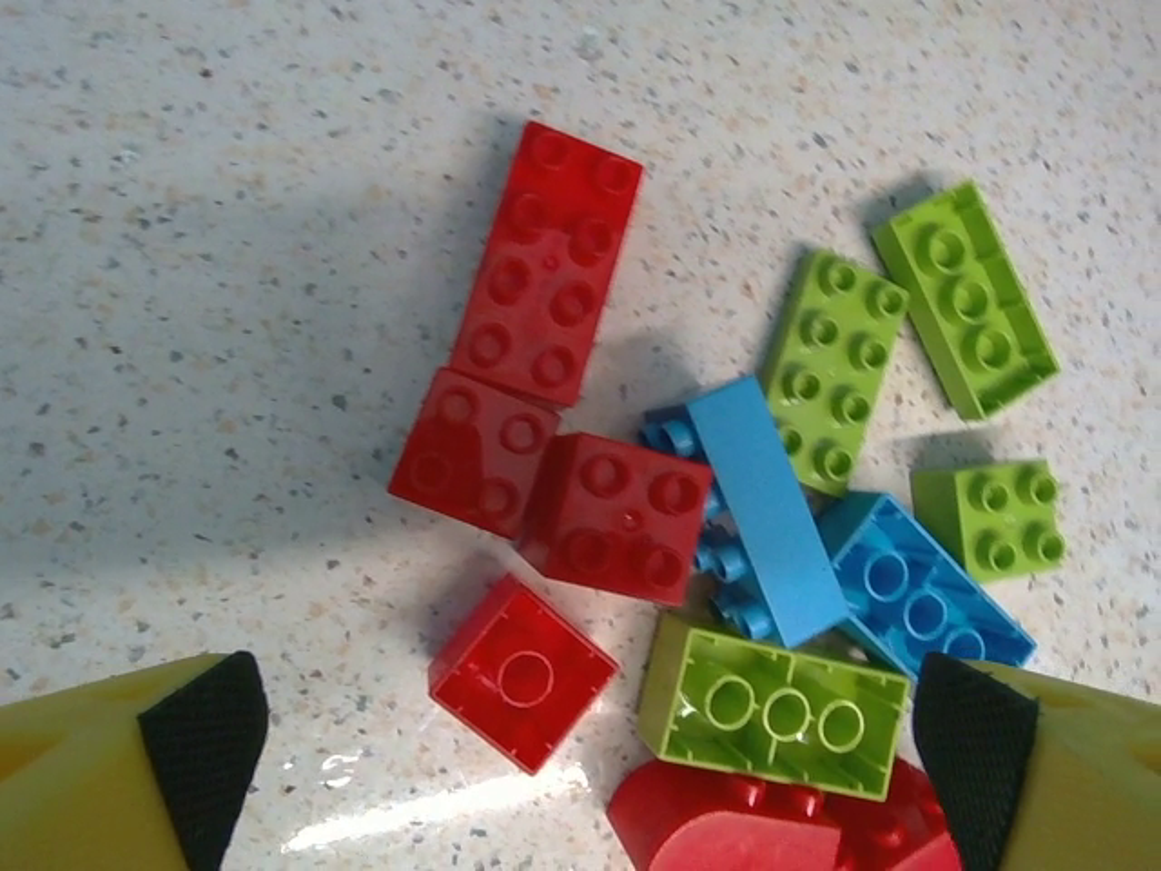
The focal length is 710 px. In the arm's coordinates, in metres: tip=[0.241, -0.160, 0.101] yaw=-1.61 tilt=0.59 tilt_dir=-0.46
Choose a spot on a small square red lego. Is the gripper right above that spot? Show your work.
Small square red lego: at (517, 672)
Spot straight below the gripper: (511, 601)
Offset right in the picture ≈ 0.002 m
Offset up in the picture ≈ -0.017 m
Picture right, in the arm's axes = (cos(yaw), sin(yaw)) = (cos(-1.61), sin(-1.61)) = (-0.039, -0.999)
Picture up, in the arm's axes = (-sin(yaw), cos(yaw)) = (0.999, -0.039)
Move = offset right × picture right + offset up × picture up = 0.002 × (-0.039, -0.999) + (-0.017) × (0.999, -0.039) = (-0.017, -0.001) m
New position = tip + move = (0.241, -0.160) + (-0.017, -0.001) = (0.224, -0.161) m
Length of the move = √((-0.017)² + (-0.001)²) = 0.017 m
Lined up (within 0.02 m)? 0.017 < 0.02, so yes
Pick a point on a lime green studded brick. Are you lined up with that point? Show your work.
Lime green studded brick: at (731, 703)
Spot straight below the gripper: (511, 601)
Offset right in the picture ≈ 0.055 m
Offset up in the picture ≈ -0.028 m
Picture right, in the arm's axes = (cos(yaw), sin(yaw)) = (cos(-1.61), sin(-1.61)) = (-0.039, -0.999)
Picture up, in the arm's axes = (-sin(yaw), cos(yaw)) = (0.999, -0.039)
Move = offset right × picture right + offset up × picture up = 0.055 × (-0.039, -0.999) + (-0.028) × (0.999, -0.039) = (-0.030, -0.054) m
New position = tip + move = (0.241, -0.160) + (-0.030, -0.054) = (0.211, -0.214) m
Length of the move = √((-0.030)² + (-0.054)²) = 0.062 m
Lined up (within 0.02 m)? 0.062 ≥ 0.02, so no
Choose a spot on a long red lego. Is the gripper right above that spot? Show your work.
Long red lego: at (563, 218)
Spot straight below the gripper: (511, 601)
Offset right in the picture ≈ 0.012 m
Offset up in the picture ≈ 0.090 m
Picture right, in the arm's axes = (cos(yaw), sin(yaw)) = (cos(-1.61), sin(-1.61)) = (-0.039, -0.999)
Picture up, in the arm's axes = (-sin(yaw), cos(yaw)) = (0.999, -0.039)
Move = offset right × picture right + offset up × picture up = 0.012 × (-0.039, -0.999) + 0.090 × (0.999, -0.039) = (0.089, -0.015) m
New position = tip + move = (0.241, -0.160) + (0.089, -0.015) = (0.330, -0.175) m
Length of the move = √(0.089² + (-0.015)²) = 0.090 m
Lined up (within 0.02 m)? 0.090 ≥ 0.02, so no
